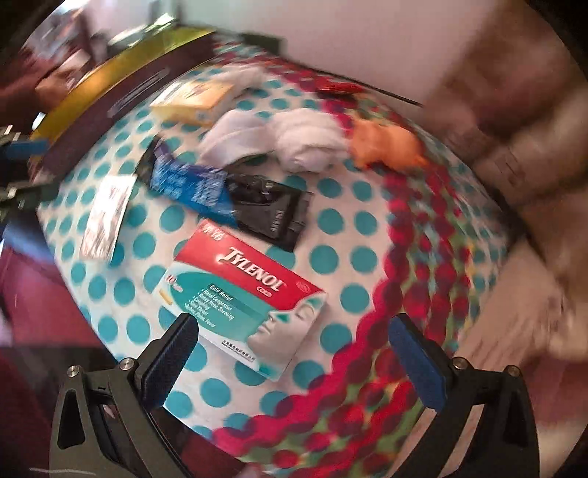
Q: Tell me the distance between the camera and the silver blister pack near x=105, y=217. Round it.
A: Approximately 0.16m.
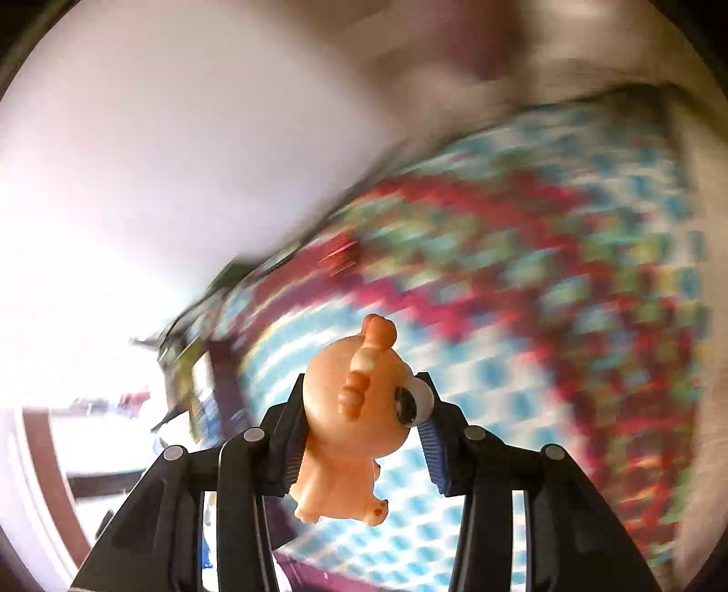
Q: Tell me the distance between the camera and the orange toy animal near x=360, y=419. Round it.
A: Approximately 0.08m.
